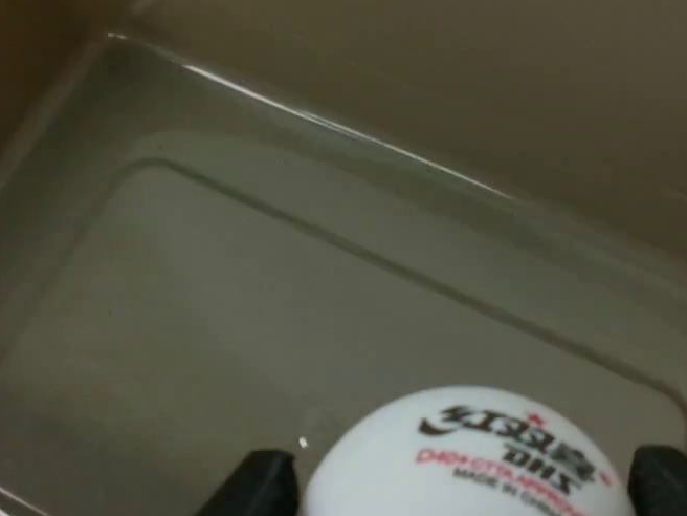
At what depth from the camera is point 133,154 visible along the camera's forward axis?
0.290m

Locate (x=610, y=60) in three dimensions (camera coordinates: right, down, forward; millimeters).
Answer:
(62, -46, 218)

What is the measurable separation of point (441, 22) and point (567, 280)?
0.265ft

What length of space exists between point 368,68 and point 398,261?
0.177 ft

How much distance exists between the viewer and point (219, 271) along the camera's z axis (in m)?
0.272

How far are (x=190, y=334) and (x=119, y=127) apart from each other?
2.79 inches

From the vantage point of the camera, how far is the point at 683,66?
0.211 m

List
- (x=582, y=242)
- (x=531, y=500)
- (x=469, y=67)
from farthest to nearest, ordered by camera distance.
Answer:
(x=582, y=242) > (x=469, y=67) > (x=531, y=500)

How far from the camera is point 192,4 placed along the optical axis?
0.899ft

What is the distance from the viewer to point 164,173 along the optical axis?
287 mm

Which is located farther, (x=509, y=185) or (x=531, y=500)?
(x=509, y=185)

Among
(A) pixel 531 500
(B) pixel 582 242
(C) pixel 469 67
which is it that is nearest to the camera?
(A) pixel 531 500

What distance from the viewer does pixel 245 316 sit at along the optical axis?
266 mm

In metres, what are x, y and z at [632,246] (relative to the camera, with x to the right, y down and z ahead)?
(0.082, -0.003, 0.266)

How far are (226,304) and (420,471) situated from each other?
0.586ft

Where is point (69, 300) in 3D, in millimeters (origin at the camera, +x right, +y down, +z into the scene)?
(-75, 12, 272)

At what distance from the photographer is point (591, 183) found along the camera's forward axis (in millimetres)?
259

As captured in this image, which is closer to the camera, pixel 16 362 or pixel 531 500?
pixel 531 500

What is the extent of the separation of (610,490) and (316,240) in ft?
0.602

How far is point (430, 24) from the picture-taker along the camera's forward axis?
23.5cm

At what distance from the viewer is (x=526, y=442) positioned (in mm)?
95

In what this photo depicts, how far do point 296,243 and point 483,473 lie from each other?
0.186 metres
